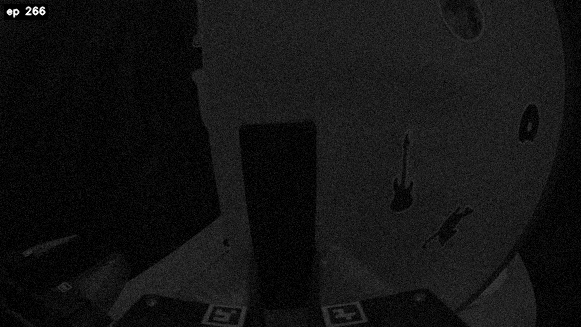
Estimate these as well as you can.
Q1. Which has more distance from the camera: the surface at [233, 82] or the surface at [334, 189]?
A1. The surface at [334, 189].

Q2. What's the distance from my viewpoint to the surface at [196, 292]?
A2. 89mm.

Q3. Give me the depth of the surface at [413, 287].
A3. 216mm.

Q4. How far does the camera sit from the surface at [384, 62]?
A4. 138mm.

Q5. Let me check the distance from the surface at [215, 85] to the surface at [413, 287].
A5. 277mm.

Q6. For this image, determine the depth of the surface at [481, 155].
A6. 164mm.

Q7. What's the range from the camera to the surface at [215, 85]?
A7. 138mm.

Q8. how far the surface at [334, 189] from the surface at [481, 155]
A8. 126mm.

